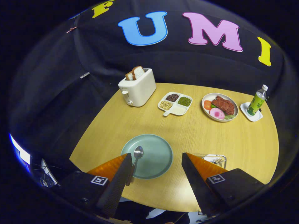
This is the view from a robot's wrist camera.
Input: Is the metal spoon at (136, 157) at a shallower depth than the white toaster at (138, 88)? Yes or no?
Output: Yes.
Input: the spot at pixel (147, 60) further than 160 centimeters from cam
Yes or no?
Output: No.
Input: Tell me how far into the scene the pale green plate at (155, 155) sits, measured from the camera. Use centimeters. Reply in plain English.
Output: The pale green plate at (155, 155) sits 34.9 centimeters from the camera.
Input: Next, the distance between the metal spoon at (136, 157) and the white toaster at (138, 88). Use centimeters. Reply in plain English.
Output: distance from the metal spoon at (136, 157) to the white toaster at (138, 88) is roughly 36.9 centimeters
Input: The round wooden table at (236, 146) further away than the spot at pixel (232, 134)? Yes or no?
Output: No.
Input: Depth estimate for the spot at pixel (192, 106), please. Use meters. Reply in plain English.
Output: The z-distance from the camera to the spot at pixel (192, 106) is 0.510 meters.
